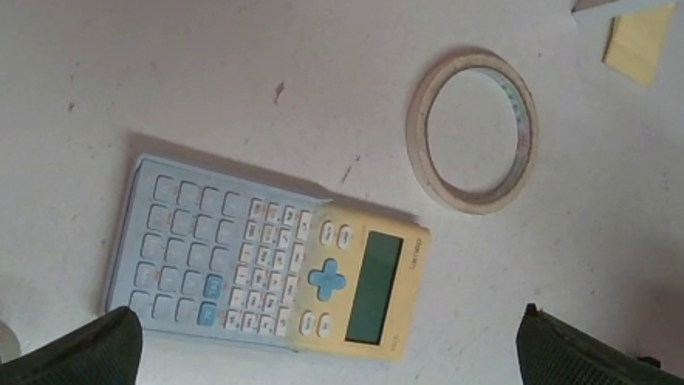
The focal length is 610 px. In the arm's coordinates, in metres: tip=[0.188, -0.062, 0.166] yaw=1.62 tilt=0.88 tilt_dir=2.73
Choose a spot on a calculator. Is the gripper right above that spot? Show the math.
Calculator: at (226, 257)
Spot straight below the gripper: (178, 256)
Error right in the image ≈ 0.022 m
Error up in the image ≈ -0.002 m
Image right, in the arm's axes = (cos(yaw), sin(yaw)) = (cos(1.62), sin(1.62)) = (-0.049, 0.999)
Image up, in the arm's axes = (-sin(yaw), cos(yaw)) = (-0.999, -0.049)
Move = error right × image right + error up × image up = 0.022 × (-0.049, 0.999) + (-0.002) × (-0.999, -0.049) = (0.001, 0.022) m
New position = tip + move = (0.188, -0.062) + (0.001, 0.022) = (0.189, -0.040) m
Length of the move = √(0.001² + 0.022²) = 0.022 m
Lined up (within 0.02 m)? 0.022 ≥ 0.02, so no
